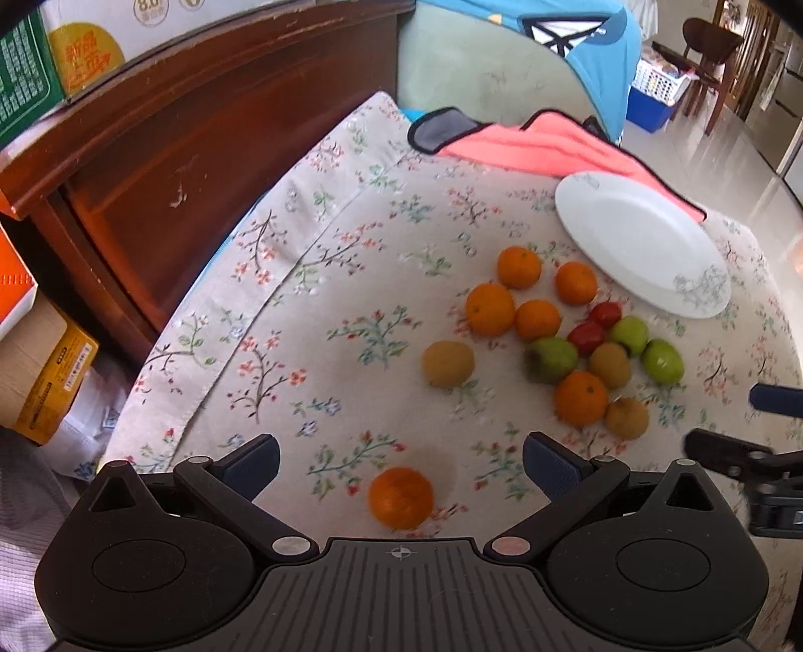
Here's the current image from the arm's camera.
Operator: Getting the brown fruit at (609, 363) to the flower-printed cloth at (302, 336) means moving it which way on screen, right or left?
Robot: left
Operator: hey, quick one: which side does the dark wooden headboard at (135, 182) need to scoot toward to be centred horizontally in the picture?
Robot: right
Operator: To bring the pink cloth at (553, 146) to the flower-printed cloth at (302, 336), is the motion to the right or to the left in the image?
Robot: left
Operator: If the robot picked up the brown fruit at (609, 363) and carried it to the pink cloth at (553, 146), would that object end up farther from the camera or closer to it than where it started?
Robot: farther
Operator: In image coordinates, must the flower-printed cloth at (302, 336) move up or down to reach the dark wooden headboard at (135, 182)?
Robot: up
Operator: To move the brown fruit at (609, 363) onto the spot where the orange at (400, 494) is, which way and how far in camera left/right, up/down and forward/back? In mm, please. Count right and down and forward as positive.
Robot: -129, 58, -45
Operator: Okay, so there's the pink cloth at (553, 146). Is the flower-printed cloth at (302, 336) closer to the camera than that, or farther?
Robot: closer
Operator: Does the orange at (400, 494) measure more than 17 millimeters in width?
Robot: yep
